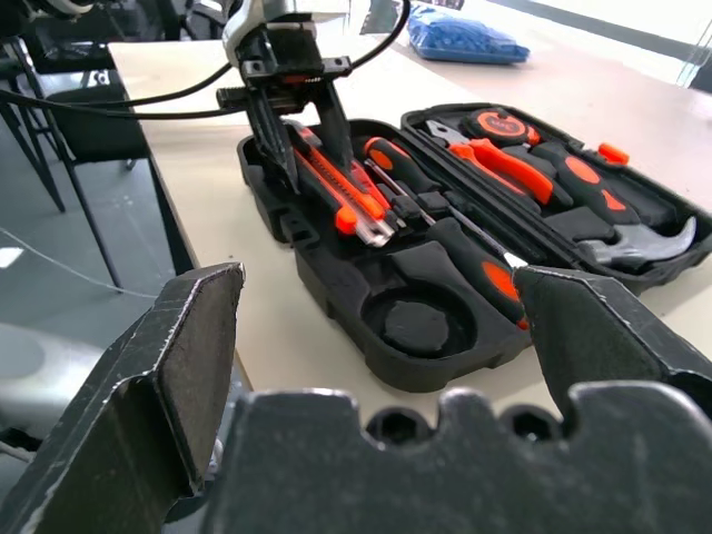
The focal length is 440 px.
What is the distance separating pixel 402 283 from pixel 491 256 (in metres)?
0.057

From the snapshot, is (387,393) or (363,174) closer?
(387,393)

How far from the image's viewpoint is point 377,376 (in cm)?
21.4

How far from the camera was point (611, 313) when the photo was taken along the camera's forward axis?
68 mm

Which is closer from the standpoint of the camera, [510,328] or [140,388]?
[140,388]

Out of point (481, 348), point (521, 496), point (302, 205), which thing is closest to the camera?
point (521, 496)

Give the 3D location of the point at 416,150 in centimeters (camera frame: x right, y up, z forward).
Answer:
(5.5, 9.3, 35.9)

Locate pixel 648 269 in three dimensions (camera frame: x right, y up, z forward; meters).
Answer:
(0.189, -0.003, 0.274)

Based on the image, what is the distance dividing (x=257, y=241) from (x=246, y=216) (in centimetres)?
3.0

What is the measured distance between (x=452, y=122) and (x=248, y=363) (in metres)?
0.316

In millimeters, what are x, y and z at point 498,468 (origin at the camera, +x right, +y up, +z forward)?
(15, -21, 44)

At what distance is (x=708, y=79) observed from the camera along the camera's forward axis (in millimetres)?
746

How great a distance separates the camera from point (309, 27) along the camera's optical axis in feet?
0.914

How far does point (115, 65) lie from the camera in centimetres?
54.3

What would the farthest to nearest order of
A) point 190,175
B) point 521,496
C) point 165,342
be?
point 190,175 > point 165,342 > point 521,496

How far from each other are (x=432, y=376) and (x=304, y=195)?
5.82 inches

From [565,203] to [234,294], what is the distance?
0.965ft

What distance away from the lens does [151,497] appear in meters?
0.062

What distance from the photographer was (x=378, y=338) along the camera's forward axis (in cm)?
20.5

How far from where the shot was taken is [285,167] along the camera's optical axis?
28.2cm

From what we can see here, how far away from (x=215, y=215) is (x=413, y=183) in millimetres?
144

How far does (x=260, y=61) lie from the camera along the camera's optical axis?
27.3cm
